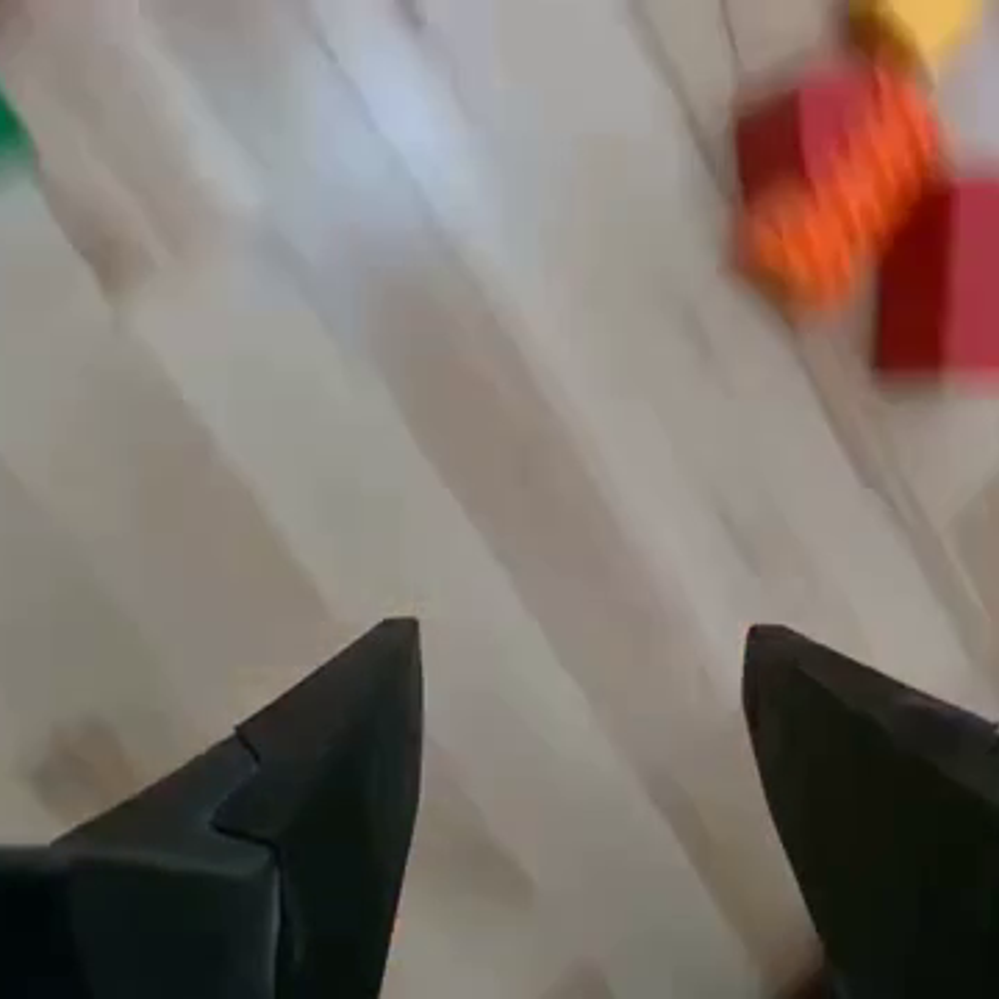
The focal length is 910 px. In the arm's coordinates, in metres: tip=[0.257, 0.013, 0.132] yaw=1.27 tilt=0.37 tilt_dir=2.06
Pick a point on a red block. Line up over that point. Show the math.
Red block: at (953, 306)
Going straight down, the gripper lands at: (416, 520)
Gap right in the image: about 0.147 m
Gap up in the image: about 0.058 m
Image right, in the arm's axes = (cos(yaw), sin(yaw)) = (cos(1.27), sin(1.27)) = (0.296, 0.955)
Image up, in the arm's axes = (-sin(yaw), cos(yaw)) = (-0.955, 0.296)
Move = gap right * image right + gap up * image up = 0.147 * (0.296, 0.955) + 0.058 * (-0.955, 0.296) = (-0.012, 0.158) m
Target = tip + move = (0.257, 0.013) + (-0.012, 0.158) = (0.245, 0.171) m
Length of the move = sqrt((-0.012)^2 + 0.158^2) = 0.158 m
Lined up to begin with (within 0.02 m)? 0.158 >= 0.02, so no
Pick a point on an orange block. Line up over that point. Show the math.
Orange block: at (817, 231)
Going straight down, the gripper lands at: (416, 520)
Gap right in the image: about 0.107 m
Gap up in the image: about 0.078 m
Image right, in the arm's axes = (cos(yaw), sin(yaw)) = (cos(1.27), sin(1.27)) = (0.296, 0.955)
Image up, in the arm's axes = (-sin(yaw), cos(yaw)) = (-0.955, 0.296)
Move = gap right * image right + gap up * image up = 0.107 * (0.296, 0.955) + 0.078 * (-0.955, 0.296) = (-0.043, 0.125) m
Target = tip + move = (0.257, 0.013) + (-0.043, 0.125) = (0.214, 0.138) m
Length of the move = sqrt((-0.043)^2 + 0.125^2) = 0.132 m
Lined up to begin with (within 0.02 m)? 0.132 >= 0.02, so no
